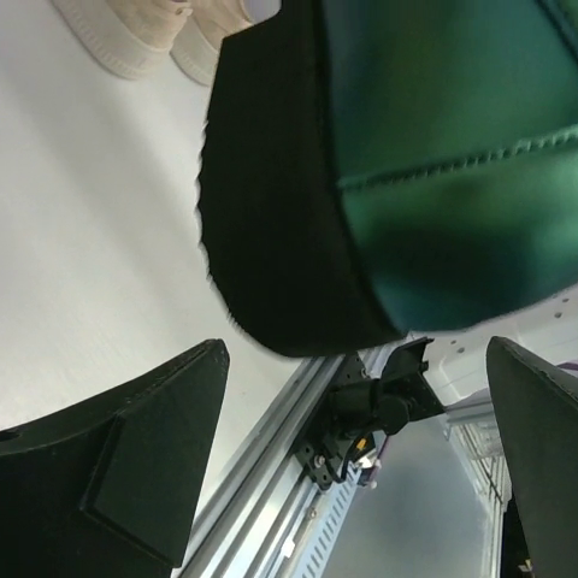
(1) Which half of the photo would you search to find the chunky white sneaker at (130,35), right or left?
Solution: left
(2) Suppose the photo fades out column by column, beginning on the left. Is the sole at (93,21) gone before the middle of the picture?
Solution: yes
